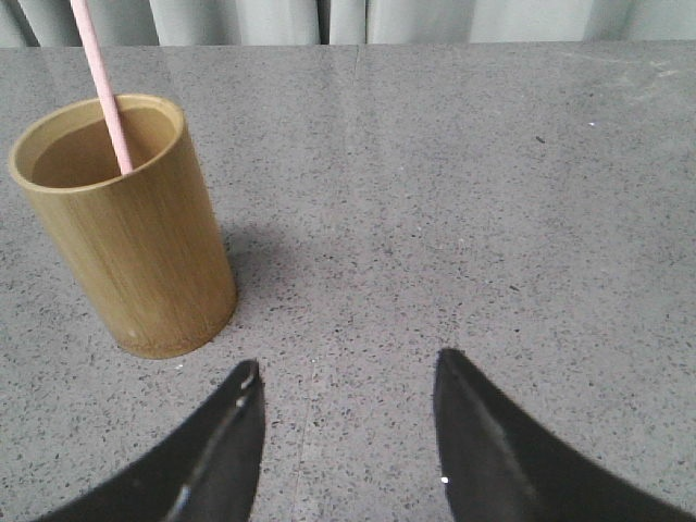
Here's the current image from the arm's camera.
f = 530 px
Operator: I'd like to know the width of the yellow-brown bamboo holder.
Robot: roughly 76 millimetres
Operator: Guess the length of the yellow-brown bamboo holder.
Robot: roughly 146 millimetres
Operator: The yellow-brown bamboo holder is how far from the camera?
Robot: roughly 247 millimetres
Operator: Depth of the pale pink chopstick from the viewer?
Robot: roughly 258 millimetres
